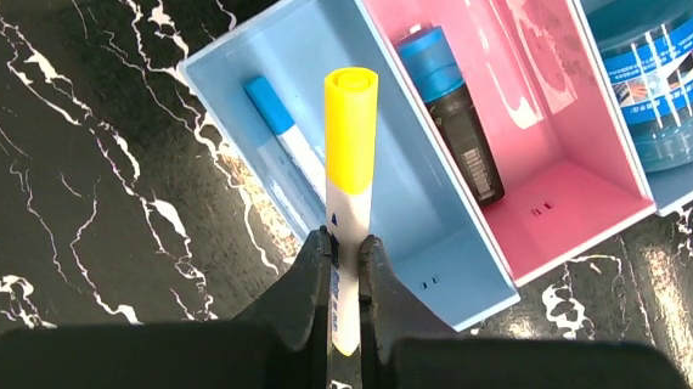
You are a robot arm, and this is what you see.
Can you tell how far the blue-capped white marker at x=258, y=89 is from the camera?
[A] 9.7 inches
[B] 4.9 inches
[A] 9.7 inches

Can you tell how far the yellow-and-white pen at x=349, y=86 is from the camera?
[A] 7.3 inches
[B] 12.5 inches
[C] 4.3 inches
[C] 4.3 inches

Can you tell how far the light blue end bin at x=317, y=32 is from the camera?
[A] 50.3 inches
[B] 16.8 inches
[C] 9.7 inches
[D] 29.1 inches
[C] 9.7 inches

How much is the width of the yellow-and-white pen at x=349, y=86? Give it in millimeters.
13 millimeters

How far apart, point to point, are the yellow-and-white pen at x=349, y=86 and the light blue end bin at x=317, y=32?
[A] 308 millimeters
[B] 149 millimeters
[B] 149 millimeters

